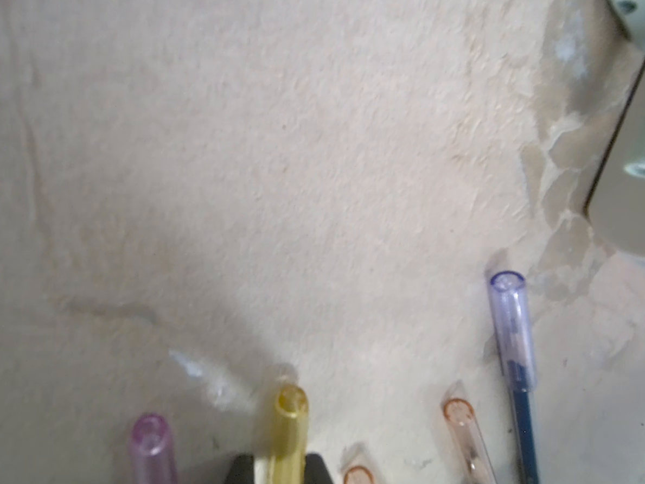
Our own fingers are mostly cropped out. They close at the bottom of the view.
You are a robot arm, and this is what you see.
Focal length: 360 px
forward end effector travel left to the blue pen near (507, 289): 39 millimetres
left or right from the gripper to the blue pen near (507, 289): right
